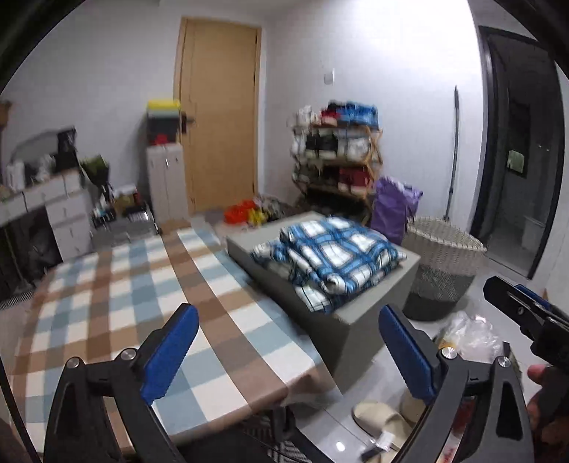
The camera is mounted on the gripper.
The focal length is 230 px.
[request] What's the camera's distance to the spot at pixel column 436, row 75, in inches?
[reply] 34.0in
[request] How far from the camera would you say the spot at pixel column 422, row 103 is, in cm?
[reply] 101.0cm
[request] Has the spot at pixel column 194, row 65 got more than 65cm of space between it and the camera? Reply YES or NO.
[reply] YES
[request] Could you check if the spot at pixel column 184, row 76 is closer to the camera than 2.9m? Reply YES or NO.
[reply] YES
